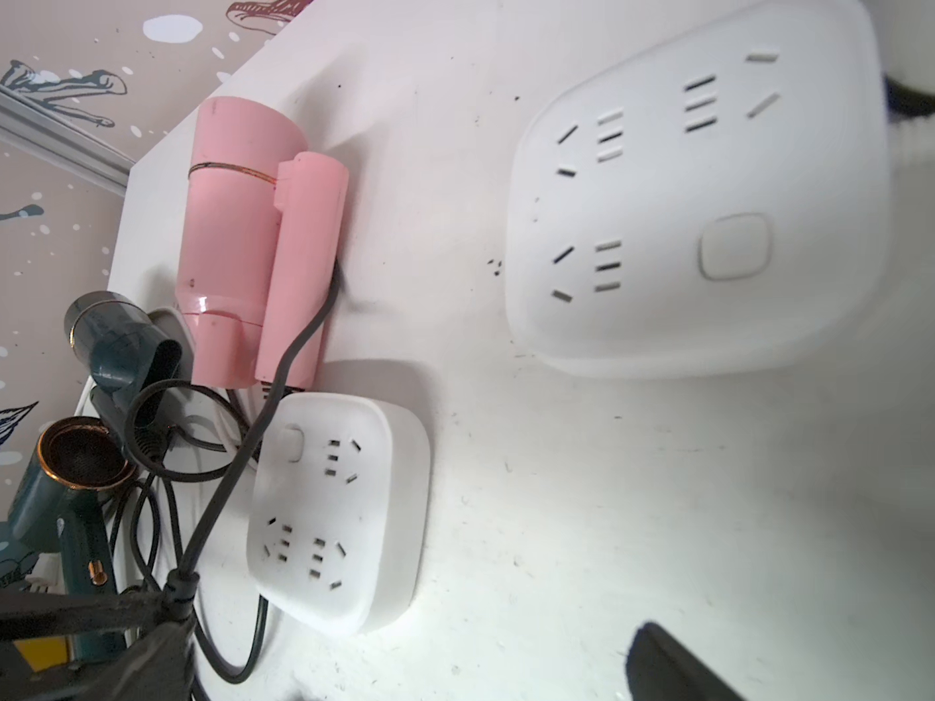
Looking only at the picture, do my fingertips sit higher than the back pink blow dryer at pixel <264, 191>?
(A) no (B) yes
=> (A) no
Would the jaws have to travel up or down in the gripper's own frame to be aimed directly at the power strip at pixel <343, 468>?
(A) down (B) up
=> (A) down
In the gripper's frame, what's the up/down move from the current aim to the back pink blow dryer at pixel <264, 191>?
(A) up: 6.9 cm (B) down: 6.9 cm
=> (A) up: 6.9 cm
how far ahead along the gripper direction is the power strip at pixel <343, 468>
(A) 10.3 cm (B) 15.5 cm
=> (A) 10.3 cm
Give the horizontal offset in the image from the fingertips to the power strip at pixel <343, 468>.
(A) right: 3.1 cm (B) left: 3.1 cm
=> (B) left: 3.1 cm
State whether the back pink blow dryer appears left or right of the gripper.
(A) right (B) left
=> (B) left
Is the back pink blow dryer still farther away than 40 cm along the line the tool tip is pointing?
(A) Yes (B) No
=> (B) No
